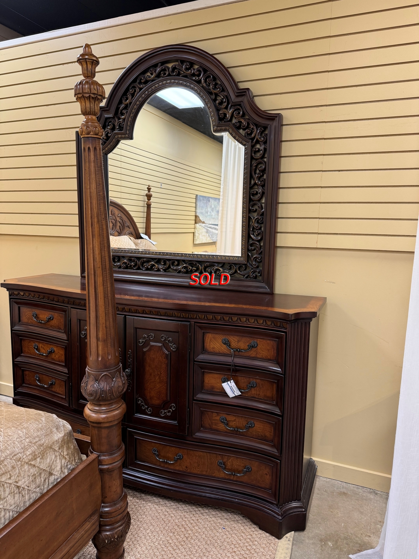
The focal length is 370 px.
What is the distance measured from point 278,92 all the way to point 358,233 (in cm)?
89

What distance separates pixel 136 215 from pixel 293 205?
0.98m

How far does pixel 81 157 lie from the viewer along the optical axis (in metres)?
2.53

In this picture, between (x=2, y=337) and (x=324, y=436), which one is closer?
(x=324, y=436)

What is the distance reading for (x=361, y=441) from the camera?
6.76 feet

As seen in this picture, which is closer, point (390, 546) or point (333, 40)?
point (390, 546)

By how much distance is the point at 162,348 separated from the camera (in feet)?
5.94

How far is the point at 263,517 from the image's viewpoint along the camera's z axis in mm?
1713

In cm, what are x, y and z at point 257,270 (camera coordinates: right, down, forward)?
(27, -5, 209)

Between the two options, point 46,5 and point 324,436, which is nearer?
point 324,436

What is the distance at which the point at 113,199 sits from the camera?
2.38 meters

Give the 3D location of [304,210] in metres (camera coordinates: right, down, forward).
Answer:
(0.53, -0.39, 2.05)

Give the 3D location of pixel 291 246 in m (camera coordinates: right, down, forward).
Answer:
(0.47, -0.19, 2.09)

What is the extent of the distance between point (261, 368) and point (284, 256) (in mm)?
722

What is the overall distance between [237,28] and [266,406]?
2.04 meters

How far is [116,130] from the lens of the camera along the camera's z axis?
2.30m

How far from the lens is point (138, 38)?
230 cm

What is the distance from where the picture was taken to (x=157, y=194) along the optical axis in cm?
224

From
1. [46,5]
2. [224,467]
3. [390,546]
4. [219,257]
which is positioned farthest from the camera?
[46,5]

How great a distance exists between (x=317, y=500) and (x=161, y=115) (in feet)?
7.71

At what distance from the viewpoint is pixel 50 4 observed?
2922 millimetres

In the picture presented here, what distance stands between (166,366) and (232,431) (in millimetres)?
451

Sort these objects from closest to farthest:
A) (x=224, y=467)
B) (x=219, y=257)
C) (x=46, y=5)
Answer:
1. (x=224, y=467)
2. (x=219, y=257)
3. (x=46, y=5)
